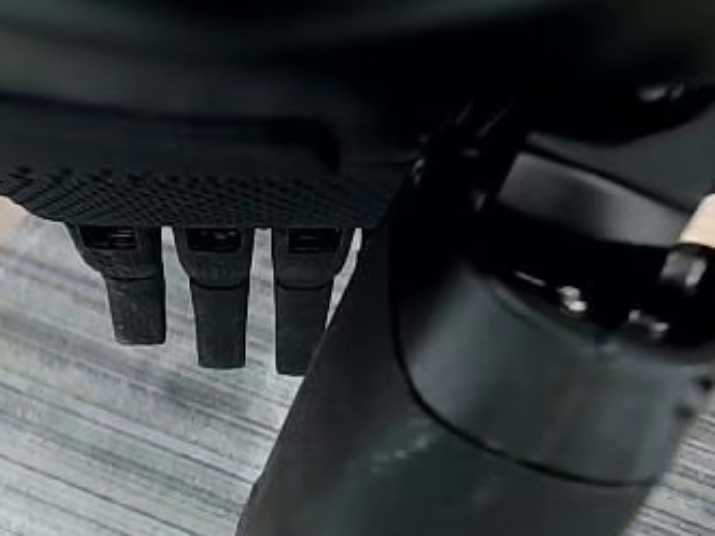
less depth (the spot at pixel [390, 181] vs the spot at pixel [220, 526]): the spot at pixel [390, 181]
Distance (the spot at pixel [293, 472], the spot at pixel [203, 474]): 491 millimetres
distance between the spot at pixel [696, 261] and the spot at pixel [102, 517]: 537 millimetres
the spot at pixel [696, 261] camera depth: 67 millimetres
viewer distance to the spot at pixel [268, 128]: 59 millimetres
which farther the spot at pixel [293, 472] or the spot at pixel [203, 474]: the spot at pixel [203, 474]
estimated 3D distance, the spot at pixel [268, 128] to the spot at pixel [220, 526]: 513 millimetres
